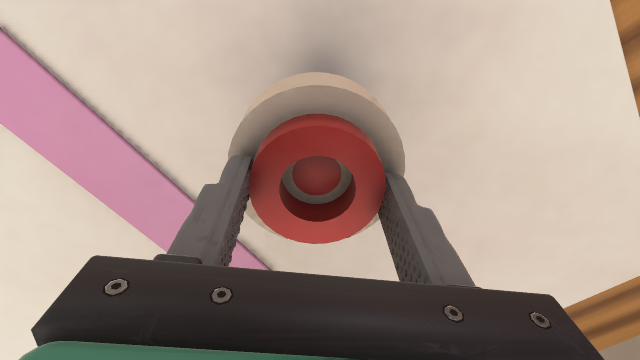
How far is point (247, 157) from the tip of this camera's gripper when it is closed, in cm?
3.6

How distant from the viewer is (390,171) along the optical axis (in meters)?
0.17

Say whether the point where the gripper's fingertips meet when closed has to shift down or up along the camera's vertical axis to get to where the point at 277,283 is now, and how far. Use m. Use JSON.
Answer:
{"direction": "down", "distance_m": 0.022}

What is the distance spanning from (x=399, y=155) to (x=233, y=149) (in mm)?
82

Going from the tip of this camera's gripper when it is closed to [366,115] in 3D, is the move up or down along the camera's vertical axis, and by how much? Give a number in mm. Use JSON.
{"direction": "up", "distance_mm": 31}

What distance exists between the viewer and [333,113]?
0.505ft

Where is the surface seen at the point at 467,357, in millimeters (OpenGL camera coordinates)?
(29, -34, -64)

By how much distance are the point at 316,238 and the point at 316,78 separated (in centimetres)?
7.9

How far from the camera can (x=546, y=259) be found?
1.090ft

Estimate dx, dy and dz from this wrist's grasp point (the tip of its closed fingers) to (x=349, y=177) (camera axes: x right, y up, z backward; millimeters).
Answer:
(17, 2, -6)

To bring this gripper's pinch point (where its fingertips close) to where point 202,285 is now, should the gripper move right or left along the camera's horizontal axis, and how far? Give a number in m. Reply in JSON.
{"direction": "left", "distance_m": 0.023}

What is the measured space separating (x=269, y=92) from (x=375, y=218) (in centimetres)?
8.7

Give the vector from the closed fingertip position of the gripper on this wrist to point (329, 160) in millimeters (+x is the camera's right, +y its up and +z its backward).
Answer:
(6, 11, -1)

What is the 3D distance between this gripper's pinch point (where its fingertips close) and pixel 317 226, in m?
0.02

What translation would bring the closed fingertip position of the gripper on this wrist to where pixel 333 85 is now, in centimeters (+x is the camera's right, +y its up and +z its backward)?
(0.8, 4.4, 1.5)

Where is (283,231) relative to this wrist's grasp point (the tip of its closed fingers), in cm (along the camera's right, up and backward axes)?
(-1.7, -2.5, -0.2)

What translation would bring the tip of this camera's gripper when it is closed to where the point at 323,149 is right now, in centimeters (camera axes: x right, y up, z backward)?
(0.3, 1.4, 2.0)

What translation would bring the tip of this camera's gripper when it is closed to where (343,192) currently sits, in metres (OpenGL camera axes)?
(0.014, -0.006, -0.010)

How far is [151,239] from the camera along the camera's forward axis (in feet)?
0.97

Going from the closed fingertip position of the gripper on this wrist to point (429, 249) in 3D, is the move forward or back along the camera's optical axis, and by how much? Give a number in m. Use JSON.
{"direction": "back", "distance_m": 0.052}
